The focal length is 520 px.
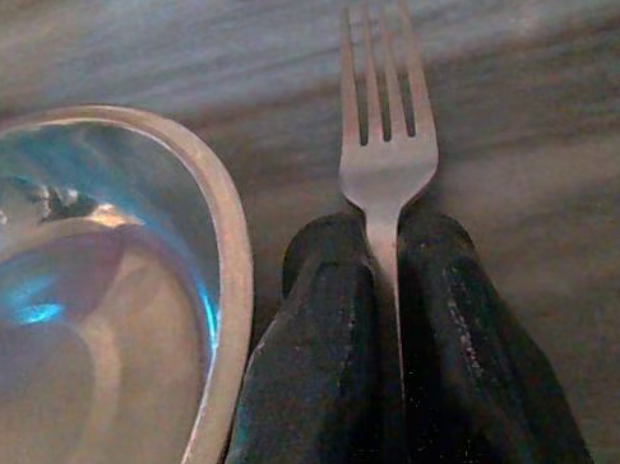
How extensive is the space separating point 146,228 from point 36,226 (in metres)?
0.04

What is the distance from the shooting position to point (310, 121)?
0.14m

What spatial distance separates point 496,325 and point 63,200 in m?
0.12

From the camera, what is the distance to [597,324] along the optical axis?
8.9cm

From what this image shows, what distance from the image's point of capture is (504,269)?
0.330 ft

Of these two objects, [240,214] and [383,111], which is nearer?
[240,214]

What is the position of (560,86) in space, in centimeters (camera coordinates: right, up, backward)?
(6.3, 3.7, -12.5)

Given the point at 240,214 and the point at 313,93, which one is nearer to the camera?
the point at 240,214

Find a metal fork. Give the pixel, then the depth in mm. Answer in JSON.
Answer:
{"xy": [385, 138], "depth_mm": 129}

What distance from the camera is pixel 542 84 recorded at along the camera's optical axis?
0.13 metres

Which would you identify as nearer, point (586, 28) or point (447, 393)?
point (447, 393)

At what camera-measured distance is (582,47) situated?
0.13m

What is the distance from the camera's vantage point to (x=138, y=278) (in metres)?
0.13

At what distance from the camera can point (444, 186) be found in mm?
117

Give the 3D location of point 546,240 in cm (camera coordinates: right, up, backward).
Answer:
(4.8, -0.2, -10.2)

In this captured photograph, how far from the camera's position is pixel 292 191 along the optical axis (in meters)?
0.13

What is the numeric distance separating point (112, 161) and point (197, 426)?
8.1 centimetres

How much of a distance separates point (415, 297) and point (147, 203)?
0.265 feet
